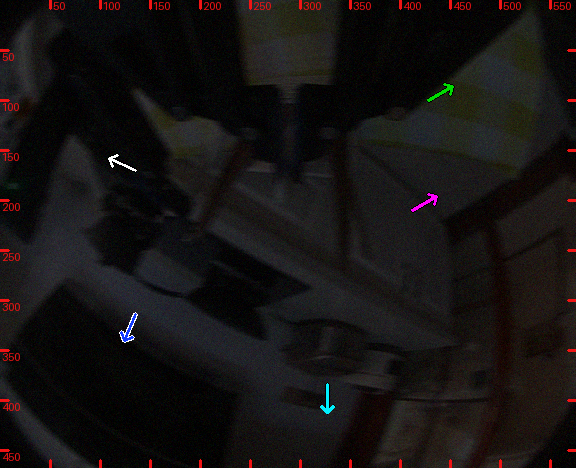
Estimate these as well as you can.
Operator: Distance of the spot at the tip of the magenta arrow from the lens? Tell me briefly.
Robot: It's about 107.0 centimetres away.
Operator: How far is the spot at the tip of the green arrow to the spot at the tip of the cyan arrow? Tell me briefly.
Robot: Looks like 138.9 centimetres.
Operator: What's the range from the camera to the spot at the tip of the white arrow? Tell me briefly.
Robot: Looks like 13.2 centimetres.
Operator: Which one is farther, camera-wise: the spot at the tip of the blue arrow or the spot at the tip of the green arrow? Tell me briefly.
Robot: The spot at the tip of the blue arrow.
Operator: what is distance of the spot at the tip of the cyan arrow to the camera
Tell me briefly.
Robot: The spot at the tip of the cyan arrow sits about 90.4 centimetres away.
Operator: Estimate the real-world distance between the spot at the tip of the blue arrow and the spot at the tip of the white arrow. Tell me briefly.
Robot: 83.6 centimetres
